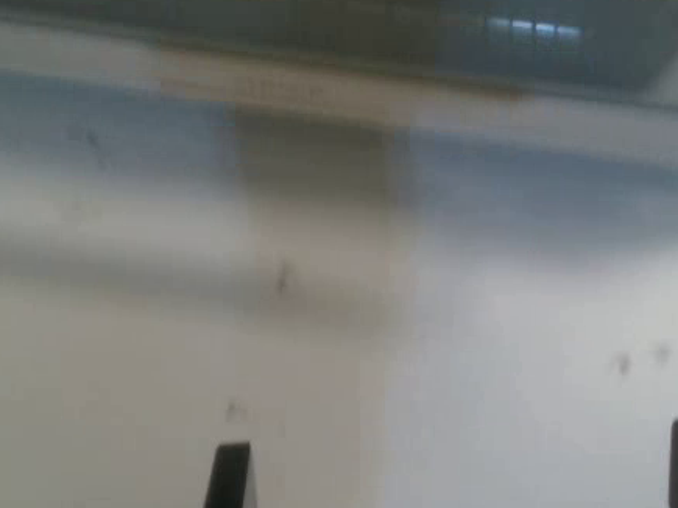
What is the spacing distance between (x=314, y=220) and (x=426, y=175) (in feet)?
0.209

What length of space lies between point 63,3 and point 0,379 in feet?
0.620

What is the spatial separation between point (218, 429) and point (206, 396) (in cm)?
1.8

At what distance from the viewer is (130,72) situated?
45.7cm

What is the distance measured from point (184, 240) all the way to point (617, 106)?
8.65 inches

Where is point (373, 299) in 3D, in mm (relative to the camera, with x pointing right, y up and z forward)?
(18, -24, 489)

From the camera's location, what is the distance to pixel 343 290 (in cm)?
48.9

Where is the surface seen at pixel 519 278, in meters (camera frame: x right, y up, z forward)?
(0.093, -0.013, 0.494)

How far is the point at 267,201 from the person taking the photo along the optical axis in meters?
0.496

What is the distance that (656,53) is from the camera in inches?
15.60

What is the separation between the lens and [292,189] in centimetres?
49.7

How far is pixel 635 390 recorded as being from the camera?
1.592ft

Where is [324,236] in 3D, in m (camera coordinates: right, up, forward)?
(-0.007, 0.009, 0.494)

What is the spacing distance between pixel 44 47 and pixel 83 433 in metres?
0.191

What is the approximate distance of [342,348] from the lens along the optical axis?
483 millimetres

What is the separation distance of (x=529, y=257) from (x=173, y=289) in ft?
0.607

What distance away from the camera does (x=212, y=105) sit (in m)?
0.504

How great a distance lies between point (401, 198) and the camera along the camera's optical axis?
499 mm
